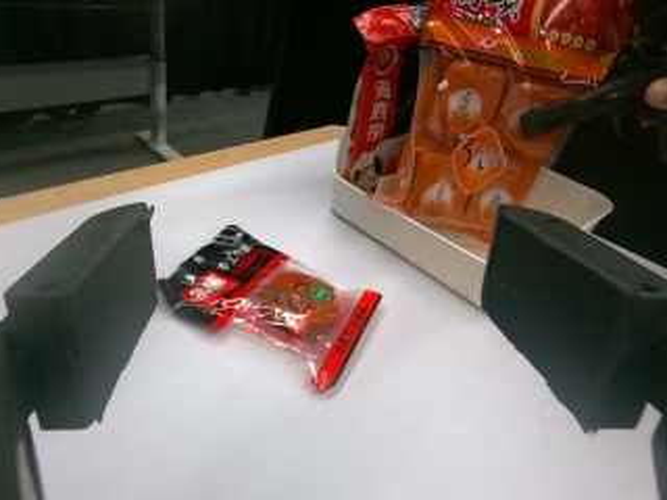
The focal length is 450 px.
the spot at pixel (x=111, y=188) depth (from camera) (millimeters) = 461
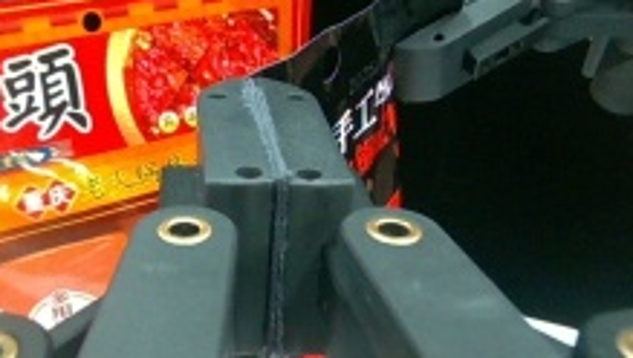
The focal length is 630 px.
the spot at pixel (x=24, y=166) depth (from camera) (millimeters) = 217
